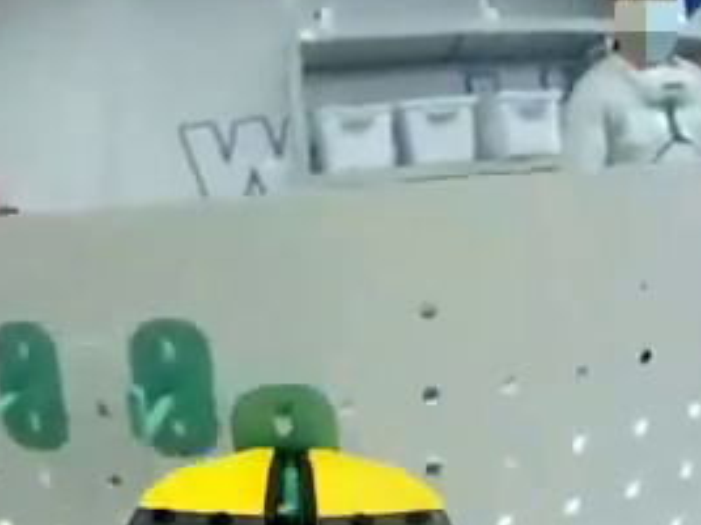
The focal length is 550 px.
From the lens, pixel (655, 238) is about 169 millimeters away.
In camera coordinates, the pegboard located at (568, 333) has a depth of 169 millimeters.
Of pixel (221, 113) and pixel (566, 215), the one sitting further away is pixel (221, 113).
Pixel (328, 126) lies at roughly 2001 millimeters from the camera.
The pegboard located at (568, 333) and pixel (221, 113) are 2647 millimeters apart.
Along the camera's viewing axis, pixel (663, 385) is 173 millimeters out.
